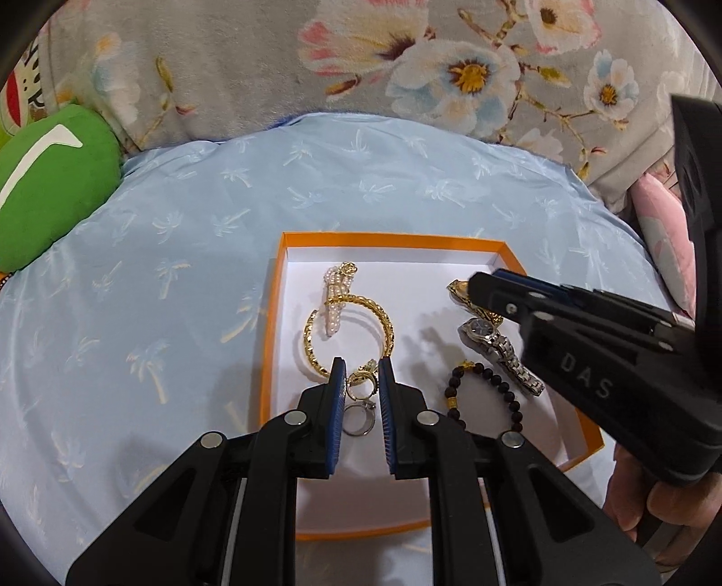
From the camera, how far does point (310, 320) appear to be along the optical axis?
0.553 feet

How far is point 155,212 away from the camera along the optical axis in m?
0.26

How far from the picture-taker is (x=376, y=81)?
0.33m

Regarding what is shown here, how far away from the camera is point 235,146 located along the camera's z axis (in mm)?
343

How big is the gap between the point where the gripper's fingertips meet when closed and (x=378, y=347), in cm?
5.9

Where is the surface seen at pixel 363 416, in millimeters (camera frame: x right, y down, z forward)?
(1, 73, 153)

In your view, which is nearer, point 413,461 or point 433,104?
point 413,461

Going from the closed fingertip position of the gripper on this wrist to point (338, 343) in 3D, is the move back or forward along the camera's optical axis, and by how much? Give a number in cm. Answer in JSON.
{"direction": "forward", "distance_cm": 5.6}

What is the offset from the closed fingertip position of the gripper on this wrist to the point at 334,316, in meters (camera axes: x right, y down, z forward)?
(-0.018, -0.018, 0.063)

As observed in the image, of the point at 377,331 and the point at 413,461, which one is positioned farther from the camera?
the point at 377,331

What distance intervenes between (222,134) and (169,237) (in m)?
0.25

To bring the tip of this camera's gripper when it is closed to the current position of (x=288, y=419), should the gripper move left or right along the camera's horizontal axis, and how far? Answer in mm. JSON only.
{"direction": "left", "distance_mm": 22}

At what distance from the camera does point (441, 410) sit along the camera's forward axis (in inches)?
6.30

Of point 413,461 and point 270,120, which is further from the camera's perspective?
point 270,120

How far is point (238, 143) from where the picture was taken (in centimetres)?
34.8

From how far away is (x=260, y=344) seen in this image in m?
0.18

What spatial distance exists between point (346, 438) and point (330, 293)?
103 millimetres

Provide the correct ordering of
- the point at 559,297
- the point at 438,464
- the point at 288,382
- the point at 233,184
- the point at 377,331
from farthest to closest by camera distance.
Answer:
the point at 233,184
the point at 377,331
the point at 288,382
the point at 559,297
the point at 438,464

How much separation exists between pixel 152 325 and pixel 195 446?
16.4 centimetres

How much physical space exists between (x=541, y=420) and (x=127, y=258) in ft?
1.32

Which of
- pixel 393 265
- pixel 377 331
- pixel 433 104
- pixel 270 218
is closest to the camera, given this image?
pixel 377 331

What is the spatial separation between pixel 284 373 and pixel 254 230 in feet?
0.51

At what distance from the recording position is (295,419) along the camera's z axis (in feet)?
0.25

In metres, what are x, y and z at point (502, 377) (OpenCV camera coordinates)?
(0.104, 0.062, 0.179)

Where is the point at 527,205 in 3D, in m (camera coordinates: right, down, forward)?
(0.240, -0.126, 0.335)

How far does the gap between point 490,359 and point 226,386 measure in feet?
0.61

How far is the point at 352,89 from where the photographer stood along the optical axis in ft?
1.12
